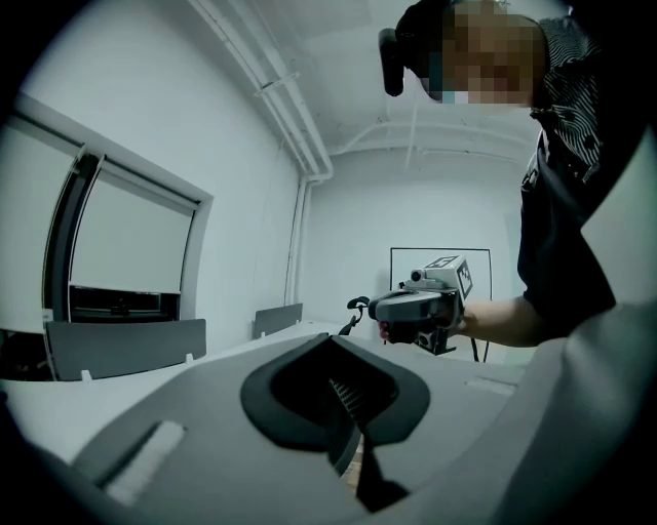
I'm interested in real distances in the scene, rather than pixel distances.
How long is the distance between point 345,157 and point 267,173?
1.62m

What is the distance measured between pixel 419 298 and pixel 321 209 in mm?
2263

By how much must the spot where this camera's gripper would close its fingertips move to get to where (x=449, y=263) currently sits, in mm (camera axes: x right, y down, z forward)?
(192, -49, 109)

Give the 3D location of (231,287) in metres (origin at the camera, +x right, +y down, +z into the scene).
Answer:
(-0.723, 0.205, 1.046)

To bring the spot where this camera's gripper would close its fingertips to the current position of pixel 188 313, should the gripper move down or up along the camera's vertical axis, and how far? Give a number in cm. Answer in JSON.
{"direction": "down", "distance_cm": 28.9}

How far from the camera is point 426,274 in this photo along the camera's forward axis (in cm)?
24.6

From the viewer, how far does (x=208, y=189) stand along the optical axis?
827mm

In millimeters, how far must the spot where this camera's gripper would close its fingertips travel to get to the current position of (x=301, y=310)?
1895

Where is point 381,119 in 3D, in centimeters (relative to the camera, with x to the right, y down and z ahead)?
(76.8, -204.0, 171.5)

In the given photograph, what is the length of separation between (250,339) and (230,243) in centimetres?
84.1

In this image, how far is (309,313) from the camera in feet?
6.72

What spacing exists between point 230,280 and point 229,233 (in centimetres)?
35.1

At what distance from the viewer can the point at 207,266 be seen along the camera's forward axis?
0.86m

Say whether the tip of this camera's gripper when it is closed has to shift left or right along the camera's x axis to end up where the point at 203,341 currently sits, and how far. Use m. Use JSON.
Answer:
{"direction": "left", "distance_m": 0.752}

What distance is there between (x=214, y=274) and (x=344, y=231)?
1.66 metres

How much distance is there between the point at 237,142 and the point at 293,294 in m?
1.68

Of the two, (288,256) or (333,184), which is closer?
(288,256)

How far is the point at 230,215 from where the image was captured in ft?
3.37

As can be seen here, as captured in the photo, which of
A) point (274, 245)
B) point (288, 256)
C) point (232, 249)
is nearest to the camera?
point (232, 249)

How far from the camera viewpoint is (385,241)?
78.01 inches

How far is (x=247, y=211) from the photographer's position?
1.20m

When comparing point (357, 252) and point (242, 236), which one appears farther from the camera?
point (357, 252)

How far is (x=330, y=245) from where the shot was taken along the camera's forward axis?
2.15m

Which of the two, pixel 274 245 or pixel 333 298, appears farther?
pixel 333 298

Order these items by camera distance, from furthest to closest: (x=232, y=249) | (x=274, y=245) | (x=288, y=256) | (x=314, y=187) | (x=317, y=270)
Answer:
1. (x=314, y=187)
2. (x=317, y=270)
3. (x=288, y=256)
4. (x=274, y=245)
5. (x=232, y=249)

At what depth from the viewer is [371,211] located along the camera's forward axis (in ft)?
6.88

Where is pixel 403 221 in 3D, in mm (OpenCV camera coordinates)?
(1032, -524, 1960)
